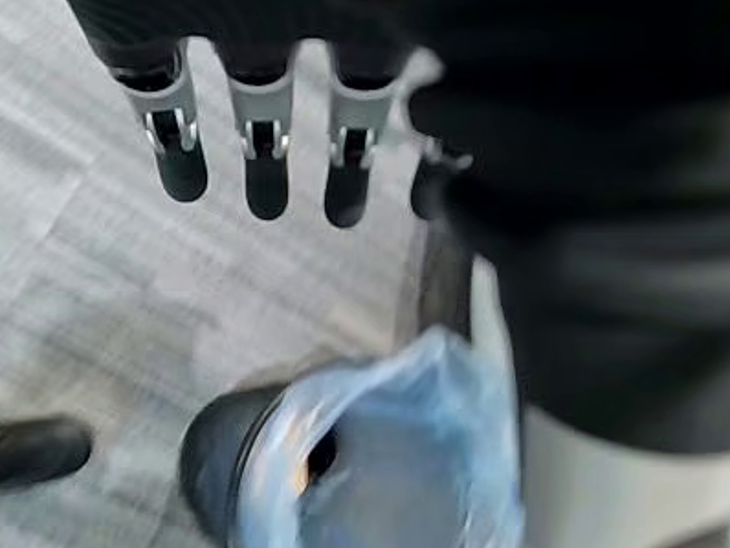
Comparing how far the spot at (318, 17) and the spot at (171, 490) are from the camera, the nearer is the spot at (318, 17).
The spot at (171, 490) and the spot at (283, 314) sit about 22 centimeters from each other.
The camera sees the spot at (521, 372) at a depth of 7 centimeters.
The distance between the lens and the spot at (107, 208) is 60 centimeters.
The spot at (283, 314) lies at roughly 67 centimeters from the camera.
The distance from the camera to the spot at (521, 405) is 7 centimeters.
